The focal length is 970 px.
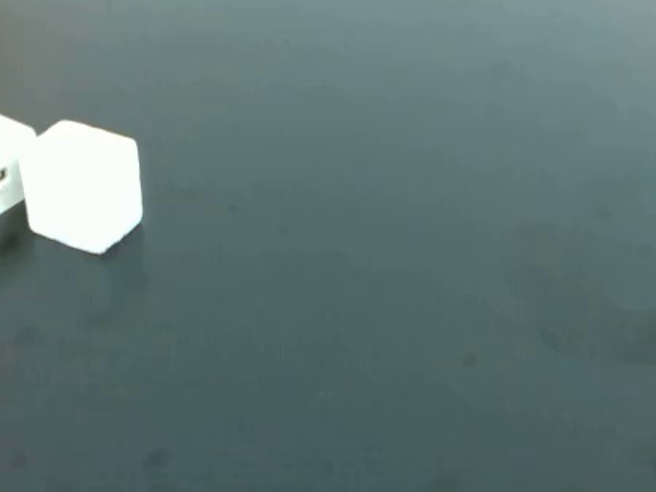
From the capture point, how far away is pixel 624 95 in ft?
1.51

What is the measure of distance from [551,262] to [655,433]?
0.08m

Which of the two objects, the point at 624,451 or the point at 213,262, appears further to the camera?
the point at 213,262

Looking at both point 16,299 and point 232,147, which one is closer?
point 16,299

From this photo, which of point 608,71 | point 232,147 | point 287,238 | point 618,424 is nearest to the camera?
point 618,424

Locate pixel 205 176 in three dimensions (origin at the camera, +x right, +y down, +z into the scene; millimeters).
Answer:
(-49, -28, 390)

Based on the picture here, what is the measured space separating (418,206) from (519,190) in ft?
0.14

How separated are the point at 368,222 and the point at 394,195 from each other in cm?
2.2

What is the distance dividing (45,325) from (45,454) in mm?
56

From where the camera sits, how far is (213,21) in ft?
1.65

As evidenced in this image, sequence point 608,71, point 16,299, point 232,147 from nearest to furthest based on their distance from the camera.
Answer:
point 16,299 → point 232,147 → point 608,71

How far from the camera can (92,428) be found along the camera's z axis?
28.0 centimetres

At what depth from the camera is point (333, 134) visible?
42.0 cm

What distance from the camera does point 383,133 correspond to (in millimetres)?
422

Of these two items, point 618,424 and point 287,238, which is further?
point 287,238

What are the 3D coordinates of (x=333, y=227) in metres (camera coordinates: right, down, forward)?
(0.002, -0.007, 0.367)

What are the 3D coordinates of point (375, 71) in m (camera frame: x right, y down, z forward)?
(0.022, -0.083, 0.469)

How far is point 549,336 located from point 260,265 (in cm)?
10.2

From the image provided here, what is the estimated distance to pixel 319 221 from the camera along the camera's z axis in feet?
1.21

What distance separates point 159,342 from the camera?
311 millimetres

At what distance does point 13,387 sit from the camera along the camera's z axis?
29.2 centimetres

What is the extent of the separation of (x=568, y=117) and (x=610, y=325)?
0.14 m

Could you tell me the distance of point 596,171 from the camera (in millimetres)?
407
